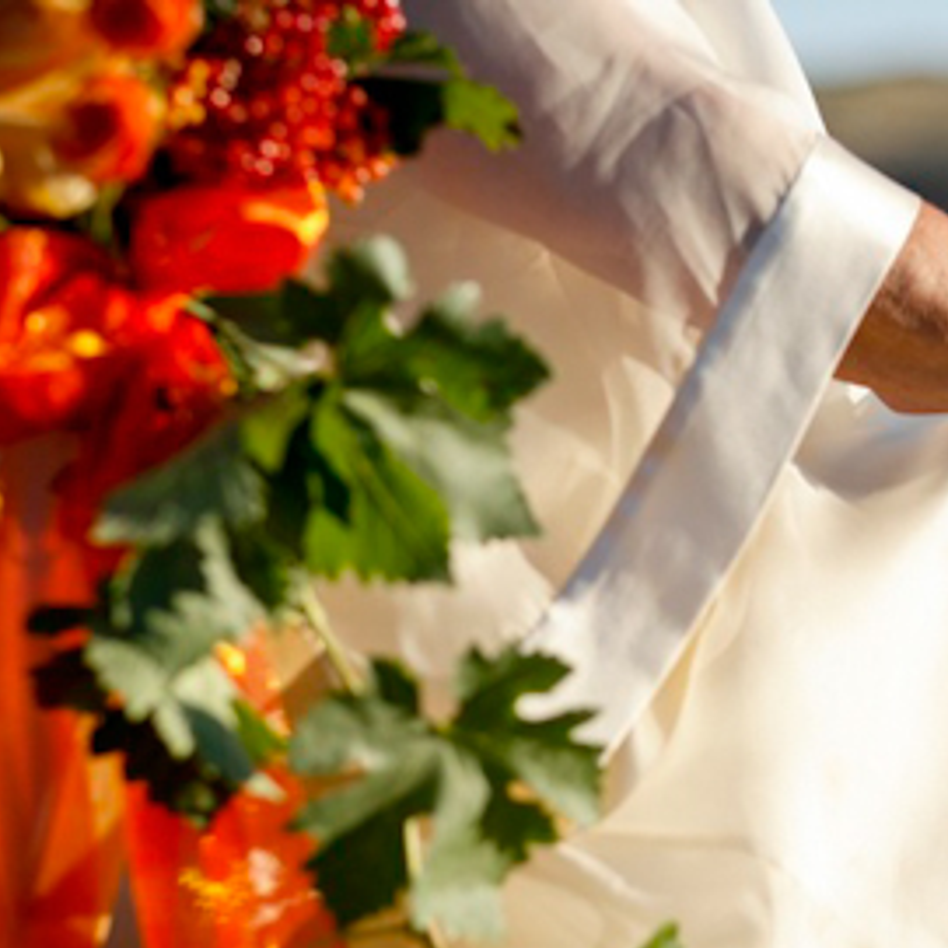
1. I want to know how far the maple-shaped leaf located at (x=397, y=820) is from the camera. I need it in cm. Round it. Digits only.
149
